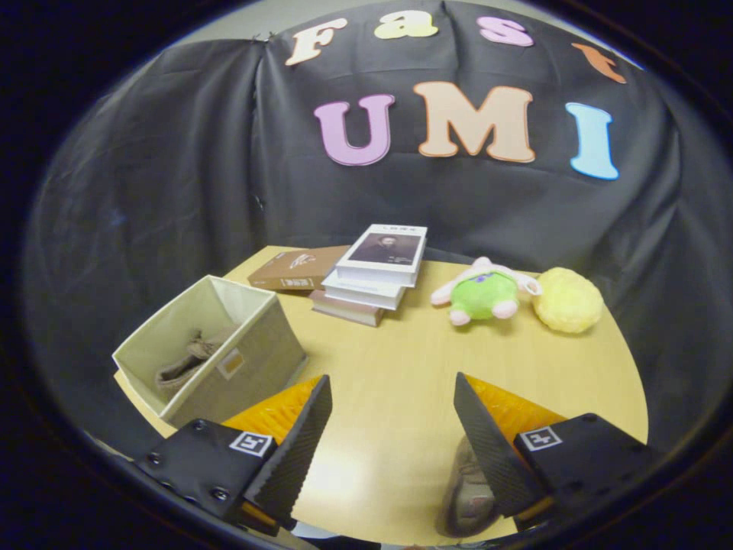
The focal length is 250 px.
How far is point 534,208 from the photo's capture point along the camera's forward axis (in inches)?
23.94

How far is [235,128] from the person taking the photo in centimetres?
74.3

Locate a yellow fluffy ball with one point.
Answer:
(567, 300)

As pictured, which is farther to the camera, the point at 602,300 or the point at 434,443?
the point at 602,300

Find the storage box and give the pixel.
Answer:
[210, 351]

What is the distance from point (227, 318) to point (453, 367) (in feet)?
1.516

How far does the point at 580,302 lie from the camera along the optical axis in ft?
1.165

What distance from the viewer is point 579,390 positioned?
27.9 centimetres

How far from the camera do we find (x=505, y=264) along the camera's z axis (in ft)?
2.432

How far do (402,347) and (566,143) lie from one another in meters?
0.786

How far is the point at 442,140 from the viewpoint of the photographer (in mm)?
637

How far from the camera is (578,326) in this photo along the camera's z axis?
14.08 inches

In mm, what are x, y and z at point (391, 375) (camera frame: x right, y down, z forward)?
(39, 197, 396)

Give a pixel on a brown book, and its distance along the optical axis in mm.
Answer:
[298,269], 627 mm

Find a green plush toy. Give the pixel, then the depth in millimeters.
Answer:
(485, 294), 426 millimeters

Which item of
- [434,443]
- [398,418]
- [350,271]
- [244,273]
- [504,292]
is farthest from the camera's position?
[244,273]

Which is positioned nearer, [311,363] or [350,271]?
[311,363]

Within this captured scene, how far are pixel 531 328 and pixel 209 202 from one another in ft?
3.734

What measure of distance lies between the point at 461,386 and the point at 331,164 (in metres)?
0.928

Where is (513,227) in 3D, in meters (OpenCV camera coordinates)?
(0.452, -0.177, 0.672)

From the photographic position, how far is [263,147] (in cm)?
84.8
